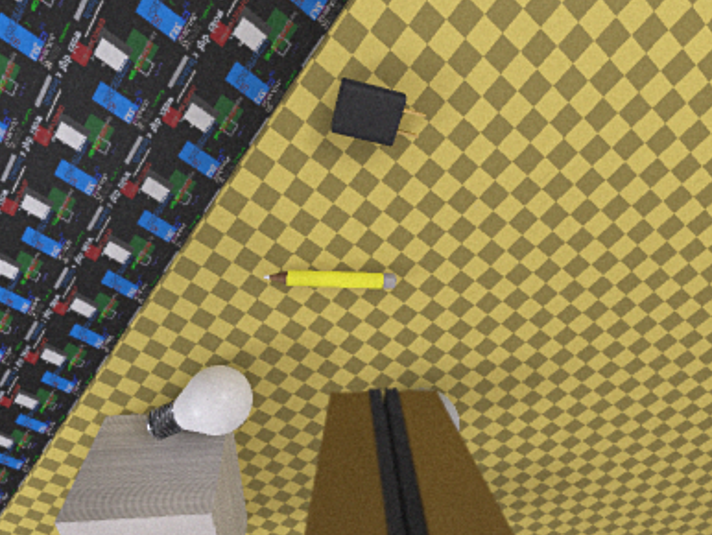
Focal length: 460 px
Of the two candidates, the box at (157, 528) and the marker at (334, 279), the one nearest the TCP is the marker.
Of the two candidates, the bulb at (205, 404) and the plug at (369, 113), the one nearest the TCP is the plug.
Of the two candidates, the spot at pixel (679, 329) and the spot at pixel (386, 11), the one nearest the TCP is the spot at pixel (386, 11).
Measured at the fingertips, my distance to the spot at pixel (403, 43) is 24.9 cm.
